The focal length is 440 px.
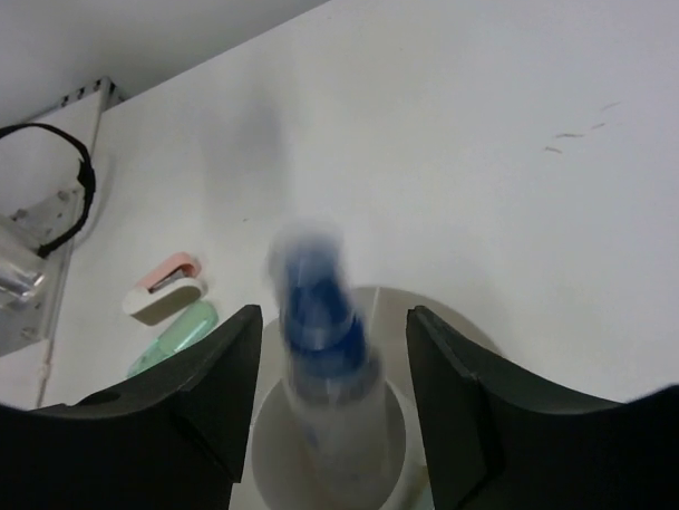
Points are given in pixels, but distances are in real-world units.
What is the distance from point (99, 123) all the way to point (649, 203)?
63.1 cm

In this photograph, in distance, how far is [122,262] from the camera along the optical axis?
0.43 m

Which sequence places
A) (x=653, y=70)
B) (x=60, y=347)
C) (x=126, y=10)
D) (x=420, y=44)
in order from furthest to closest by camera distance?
(x=126, y=10) > (x=420, y=44) > (x=60, y=347) > (x=653, y=70)

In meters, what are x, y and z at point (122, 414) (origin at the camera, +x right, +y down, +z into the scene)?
(-0.031, 0.023, 0.062)

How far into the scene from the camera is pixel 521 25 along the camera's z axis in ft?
1.34

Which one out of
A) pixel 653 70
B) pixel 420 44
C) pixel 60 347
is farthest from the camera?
pixel 420 44

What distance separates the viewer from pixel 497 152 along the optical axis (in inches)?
13.44

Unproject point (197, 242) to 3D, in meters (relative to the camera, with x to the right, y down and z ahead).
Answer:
(-0.131, -0.011, 0.405)

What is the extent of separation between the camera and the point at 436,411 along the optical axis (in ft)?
0.36

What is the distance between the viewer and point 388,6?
0.50m

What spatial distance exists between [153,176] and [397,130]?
27.5 centimetres

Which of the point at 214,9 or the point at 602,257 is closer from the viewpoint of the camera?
the point at 602,257

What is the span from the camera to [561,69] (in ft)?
1.19

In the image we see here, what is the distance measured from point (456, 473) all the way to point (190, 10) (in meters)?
0.70

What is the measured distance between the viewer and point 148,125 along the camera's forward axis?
545 mm

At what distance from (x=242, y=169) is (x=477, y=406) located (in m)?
0.40

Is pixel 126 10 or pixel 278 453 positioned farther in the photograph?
pixel 126 10

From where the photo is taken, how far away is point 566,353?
25.0cm

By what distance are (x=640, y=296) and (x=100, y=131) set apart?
62.3 centimetres

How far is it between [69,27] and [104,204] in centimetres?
31.4

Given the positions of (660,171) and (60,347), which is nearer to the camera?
(660,171)

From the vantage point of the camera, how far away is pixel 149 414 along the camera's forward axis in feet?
0.21

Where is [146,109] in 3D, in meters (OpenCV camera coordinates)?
(-0.251, -0.189, 0.568)
